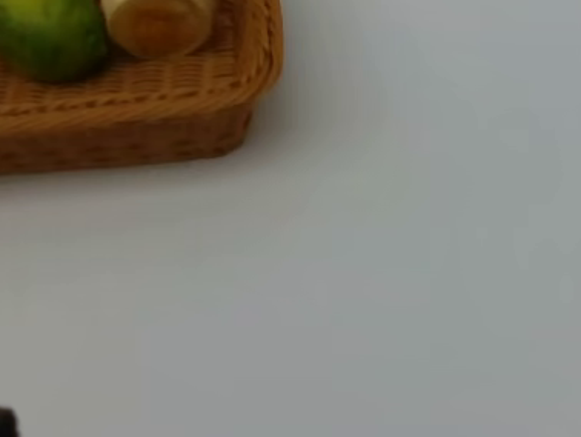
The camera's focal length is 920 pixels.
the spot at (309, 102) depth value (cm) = 57.8
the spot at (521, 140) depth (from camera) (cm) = 53.7
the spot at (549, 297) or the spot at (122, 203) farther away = spot at (122, 203)
